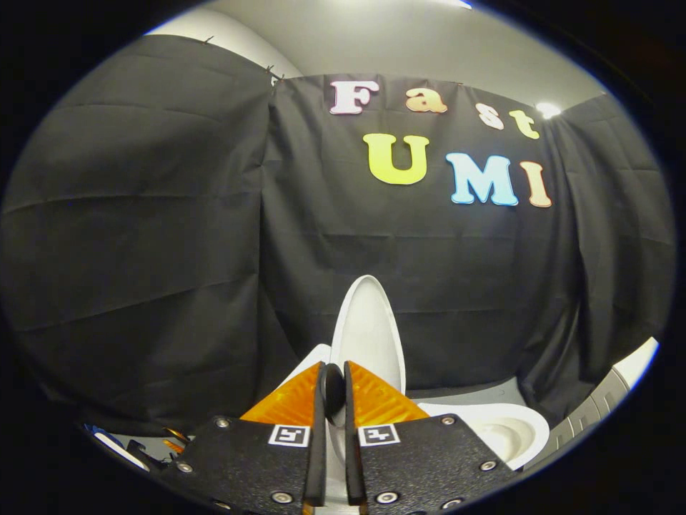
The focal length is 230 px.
* **closer one (the point at (324,195), the point at (214,126)):** point at (214,126)
* **further back: the point at (430,356) or the point at (227,191):** point at (430,356)
* **camera-to-point at (497,379) distance (inches):** 40.3
* **Euclidean the point at (264,207)–the point at (497,379) (inches):** 68.7
